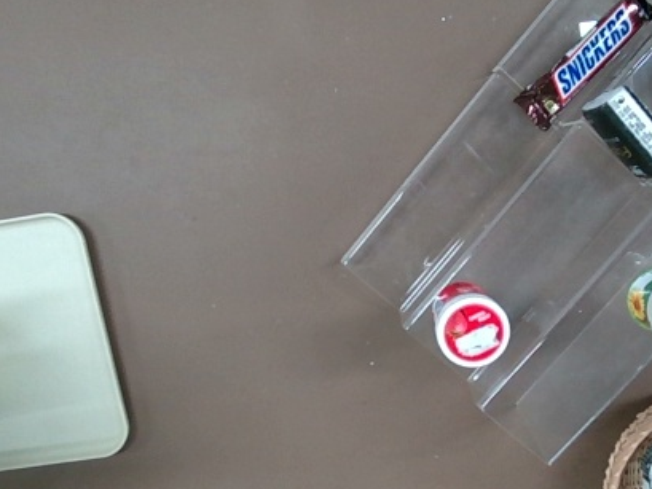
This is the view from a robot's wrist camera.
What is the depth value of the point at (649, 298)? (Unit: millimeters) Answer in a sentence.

The point at (649, 298) lies at roughly 401 mm from the camera.

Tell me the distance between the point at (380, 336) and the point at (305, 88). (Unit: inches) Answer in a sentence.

The point at (380, 336) and the point at (305, 88) are 9.8 in apart.

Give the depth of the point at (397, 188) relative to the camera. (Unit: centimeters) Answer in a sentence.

From the viewpoint of this photo, the point at (397, 188) is 60.6 cm away.

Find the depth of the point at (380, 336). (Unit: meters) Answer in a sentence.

The camera sees the point at (380, 336) at a depth of 0.623 m.

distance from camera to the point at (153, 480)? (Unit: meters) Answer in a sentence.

From where the picture was taken, the point at (153, 480) is about 0.668 m away.

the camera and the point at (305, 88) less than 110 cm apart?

yep

